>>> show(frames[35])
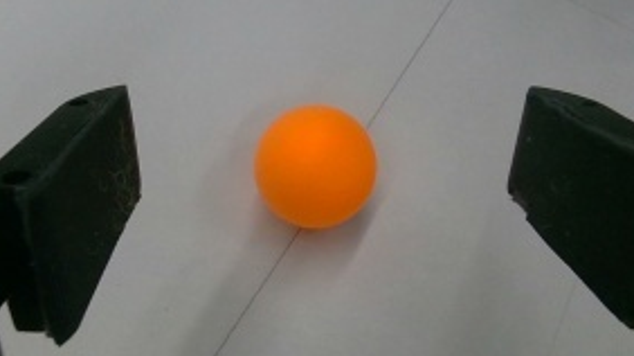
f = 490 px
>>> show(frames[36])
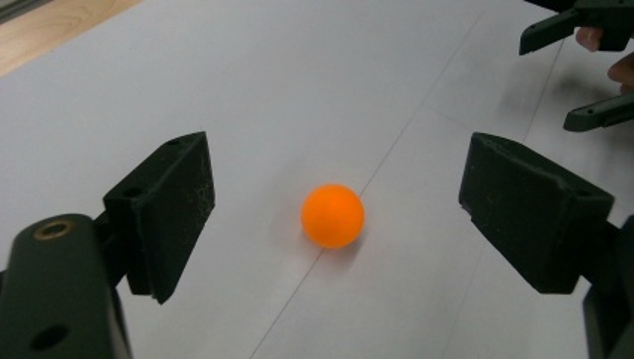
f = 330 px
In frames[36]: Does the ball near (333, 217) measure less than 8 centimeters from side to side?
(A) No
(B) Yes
B
